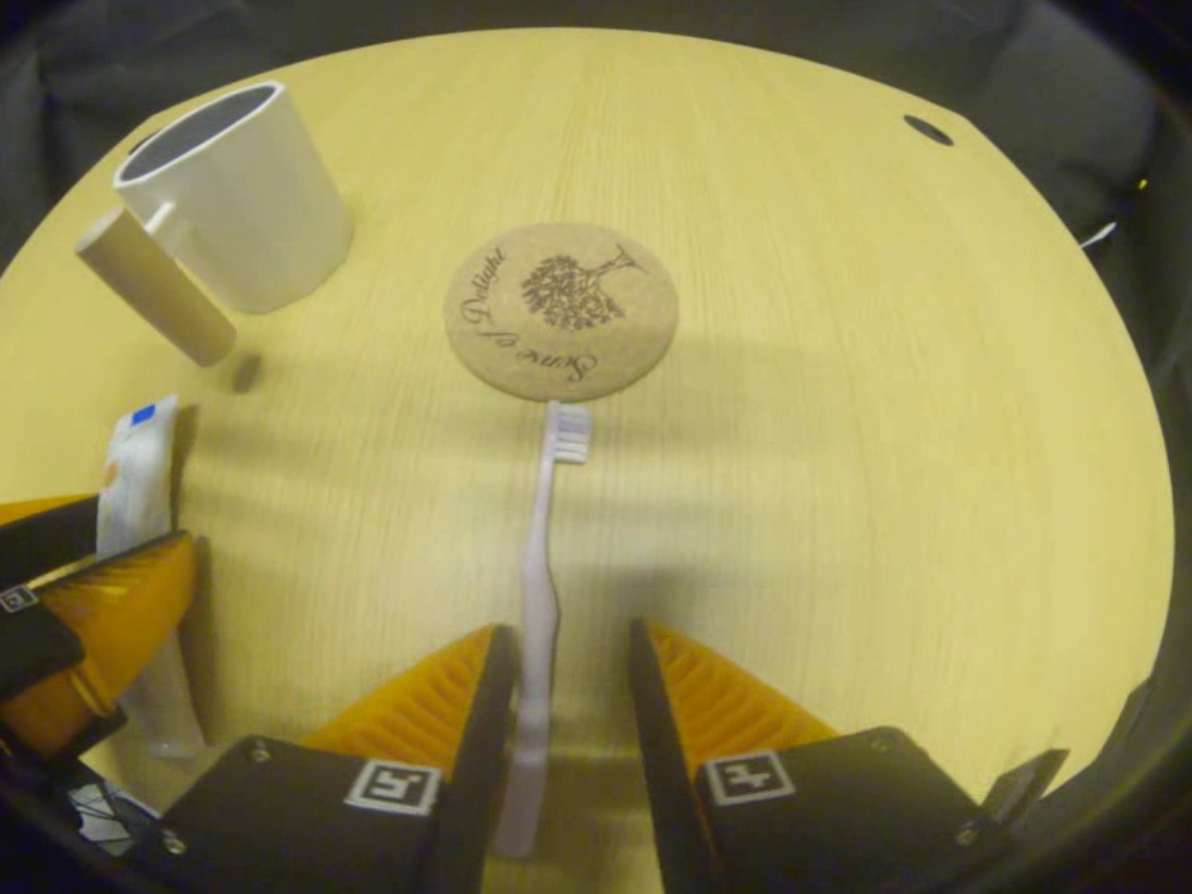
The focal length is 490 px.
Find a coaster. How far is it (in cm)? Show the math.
Pixel: (558, 294)
Edges: (445, 312), (676, 312)
Size in pixels = 676 - 445 = 231 px
True size ~ 9.1 cm
Distance = focal length * true size / size in pixels = 490 * 9.1 / 231 = 19.3 cm
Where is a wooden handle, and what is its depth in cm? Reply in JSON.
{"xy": [171, 312], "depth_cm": 11.9}
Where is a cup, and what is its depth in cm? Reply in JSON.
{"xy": [226, 187], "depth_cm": 11.9}
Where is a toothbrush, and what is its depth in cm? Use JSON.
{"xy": [566, 431], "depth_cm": 16.8}
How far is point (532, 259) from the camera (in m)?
0.192
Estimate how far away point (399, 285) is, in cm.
19.7
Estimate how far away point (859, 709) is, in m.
0.130
